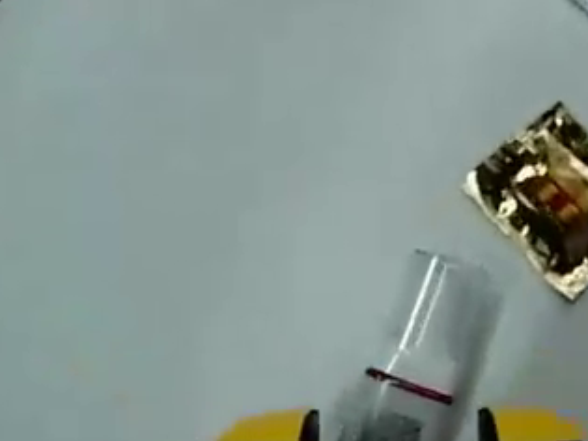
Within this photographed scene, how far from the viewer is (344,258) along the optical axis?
0.490 ft

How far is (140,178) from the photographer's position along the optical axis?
19.7 centimetres

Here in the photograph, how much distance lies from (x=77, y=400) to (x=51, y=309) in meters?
0.054

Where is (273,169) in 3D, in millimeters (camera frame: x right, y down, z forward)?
(-9, -22, 172)

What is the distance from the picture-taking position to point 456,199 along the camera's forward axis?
14.3 centimetres

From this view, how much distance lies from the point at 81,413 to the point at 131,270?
8.3 centimetres

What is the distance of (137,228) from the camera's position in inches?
7.37

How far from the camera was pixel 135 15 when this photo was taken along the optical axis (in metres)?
0.262

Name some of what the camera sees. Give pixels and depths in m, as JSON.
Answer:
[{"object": "white round table", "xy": [215, 99], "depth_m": 0.198}]

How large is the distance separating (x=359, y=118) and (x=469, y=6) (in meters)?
0.092

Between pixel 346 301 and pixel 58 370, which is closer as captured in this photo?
pixel 346 301

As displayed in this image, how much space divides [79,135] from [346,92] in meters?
0.177

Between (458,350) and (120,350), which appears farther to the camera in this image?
(120,350)

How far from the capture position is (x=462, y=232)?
0.138 metres

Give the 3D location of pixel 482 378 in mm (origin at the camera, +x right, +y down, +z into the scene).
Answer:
(64, 56, 119)

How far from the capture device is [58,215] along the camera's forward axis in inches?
8.40

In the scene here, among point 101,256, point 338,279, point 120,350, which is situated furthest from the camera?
point 101,256

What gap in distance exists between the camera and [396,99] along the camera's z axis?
0.165m
